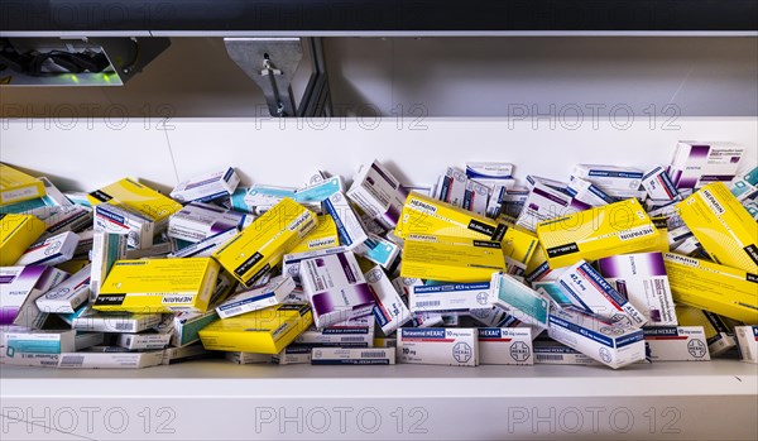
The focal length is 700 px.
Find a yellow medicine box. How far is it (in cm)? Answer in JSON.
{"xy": [158, 286], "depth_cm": 74.6}
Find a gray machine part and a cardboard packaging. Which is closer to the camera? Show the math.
Gray machine part: at (282, 71), depth ≈ 89.7 cm
Cardboard packaging: at (598, 233), depth ≈ 78.7 cm
Depths: 78.7 < 89.7
Closer to the camera: cardboard packaging
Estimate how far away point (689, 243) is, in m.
0.805
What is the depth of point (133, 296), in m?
0.743
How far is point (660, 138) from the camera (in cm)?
86.1
